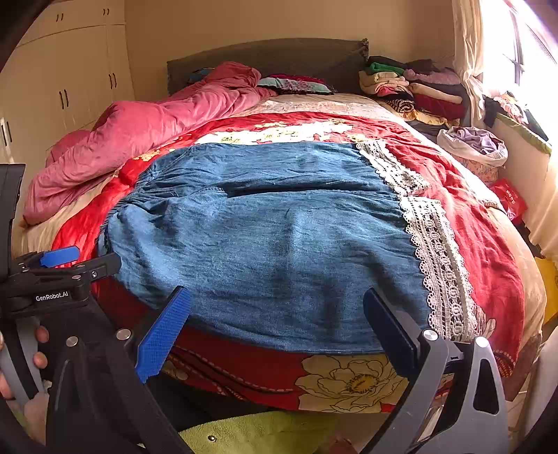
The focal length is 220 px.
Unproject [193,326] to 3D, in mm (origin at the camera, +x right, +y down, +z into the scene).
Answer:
(-77, 87, 172)

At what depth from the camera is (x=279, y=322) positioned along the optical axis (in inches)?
6.67

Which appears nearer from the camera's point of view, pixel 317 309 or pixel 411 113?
pixel 317 309

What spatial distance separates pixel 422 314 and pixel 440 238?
10.5 centimetres

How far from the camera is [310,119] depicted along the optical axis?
2.121 feet

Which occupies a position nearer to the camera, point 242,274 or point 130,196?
point 242,274

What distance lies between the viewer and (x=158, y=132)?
57.0 cm

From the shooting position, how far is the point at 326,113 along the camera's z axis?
0.699 m

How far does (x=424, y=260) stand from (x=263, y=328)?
6.85 inches

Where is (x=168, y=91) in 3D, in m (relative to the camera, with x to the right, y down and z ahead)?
(-1.256, -1.613, 1.852)

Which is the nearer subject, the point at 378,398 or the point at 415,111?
the point at 378,398

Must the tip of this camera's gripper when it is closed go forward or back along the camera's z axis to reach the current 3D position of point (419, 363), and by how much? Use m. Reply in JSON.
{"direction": "back", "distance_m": 0.075}

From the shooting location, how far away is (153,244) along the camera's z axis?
234 millimetres

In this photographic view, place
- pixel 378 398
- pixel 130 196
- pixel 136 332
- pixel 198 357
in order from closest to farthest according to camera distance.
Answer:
pixel 136 332 → pixel 378 398 → pixel 198 357 → pixel 130 196

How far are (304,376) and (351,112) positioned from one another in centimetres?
102.1

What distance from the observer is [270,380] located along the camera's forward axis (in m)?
0.169

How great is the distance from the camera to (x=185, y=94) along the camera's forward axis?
1.234 m

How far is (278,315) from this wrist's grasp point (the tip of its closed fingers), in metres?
0.055

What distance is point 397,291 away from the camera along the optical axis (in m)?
0.167

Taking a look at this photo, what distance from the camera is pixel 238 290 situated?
18.8 centimetres

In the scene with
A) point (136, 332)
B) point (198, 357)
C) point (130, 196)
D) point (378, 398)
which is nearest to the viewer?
point (136, 332)

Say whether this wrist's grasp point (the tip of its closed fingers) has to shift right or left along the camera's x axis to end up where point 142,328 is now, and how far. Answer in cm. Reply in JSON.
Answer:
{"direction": "left", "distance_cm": 5.5}

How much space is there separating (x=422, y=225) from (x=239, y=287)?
0.221 meters

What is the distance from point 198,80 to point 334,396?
2306 millimetres

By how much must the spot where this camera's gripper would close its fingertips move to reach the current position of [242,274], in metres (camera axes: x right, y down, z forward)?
(-0.034, 0.004, 0.069)

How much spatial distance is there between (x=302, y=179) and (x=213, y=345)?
23.0 cm

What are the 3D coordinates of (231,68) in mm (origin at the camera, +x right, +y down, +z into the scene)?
(-374, -1308, 1331)
